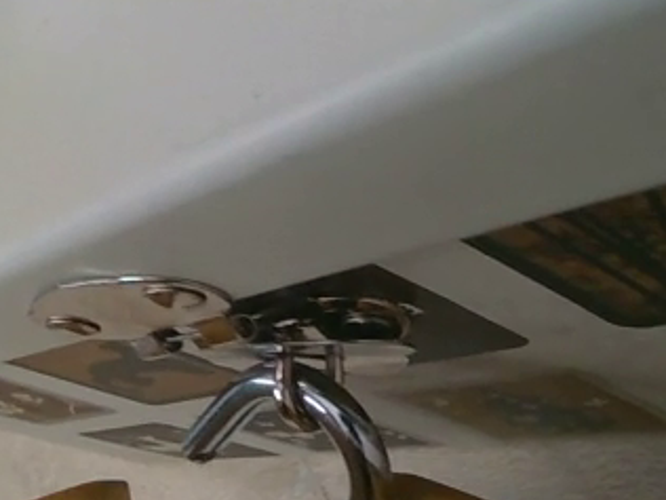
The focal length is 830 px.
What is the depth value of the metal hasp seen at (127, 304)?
2.9 inches.
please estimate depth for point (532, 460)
4.8 inches.
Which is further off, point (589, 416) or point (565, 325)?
Point (589, 416).
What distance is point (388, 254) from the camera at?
2.4 inches.
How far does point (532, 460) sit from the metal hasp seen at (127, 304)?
2.8 inches.
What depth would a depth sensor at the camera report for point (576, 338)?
3.2 inches.
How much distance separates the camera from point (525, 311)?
2.9 inches.
